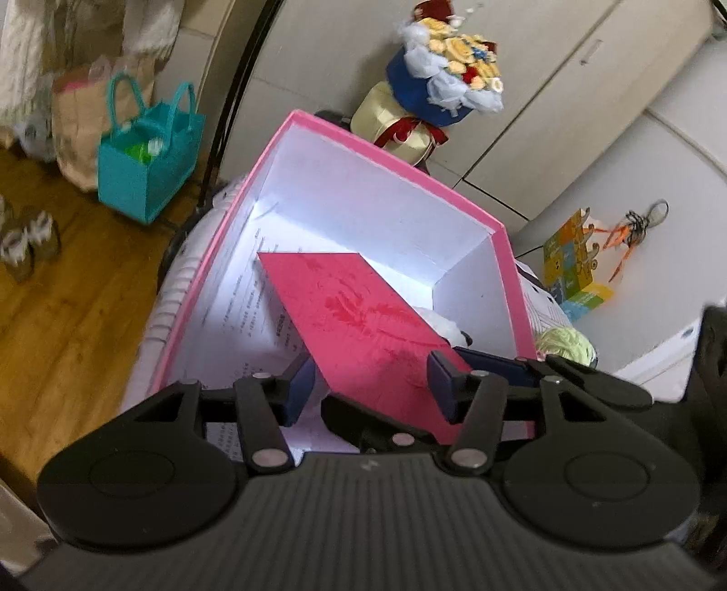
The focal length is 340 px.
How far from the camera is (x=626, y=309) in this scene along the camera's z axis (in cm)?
69.9

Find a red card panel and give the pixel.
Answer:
(354, 318)

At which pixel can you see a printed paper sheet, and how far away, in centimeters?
(245, 318), 23.8 centimeters

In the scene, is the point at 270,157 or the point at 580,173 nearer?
the point at 270,157

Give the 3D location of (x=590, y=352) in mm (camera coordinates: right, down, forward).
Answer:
(289, 92, 362)

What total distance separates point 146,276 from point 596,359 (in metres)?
1.09

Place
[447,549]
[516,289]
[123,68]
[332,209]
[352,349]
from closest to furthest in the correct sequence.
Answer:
[447,549], [352,349], [516,289], [332,209], [123,68]

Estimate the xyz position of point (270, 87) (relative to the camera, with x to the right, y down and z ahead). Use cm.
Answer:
(-26.4, -53.1, 79.8)

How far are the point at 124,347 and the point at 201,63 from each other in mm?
872

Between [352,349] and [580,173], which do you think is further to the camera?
[580,173]

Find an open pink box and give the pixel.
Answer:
(386,182)

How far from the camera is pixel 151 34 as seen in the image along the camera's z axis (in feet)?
2.06

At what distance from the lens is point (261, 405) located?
84 millimetres

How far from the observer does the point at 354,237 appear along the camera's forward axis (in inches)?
12.46

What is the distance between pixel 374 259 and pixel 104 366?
804 mm

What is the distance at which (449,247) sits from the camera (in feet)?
1.03

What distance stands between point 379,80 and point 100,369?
105.7 cm

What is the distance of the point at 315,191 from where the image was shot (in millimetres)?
280

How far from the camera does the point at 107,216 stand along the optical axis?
2.840ft

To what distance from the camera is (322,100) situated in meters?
0.84
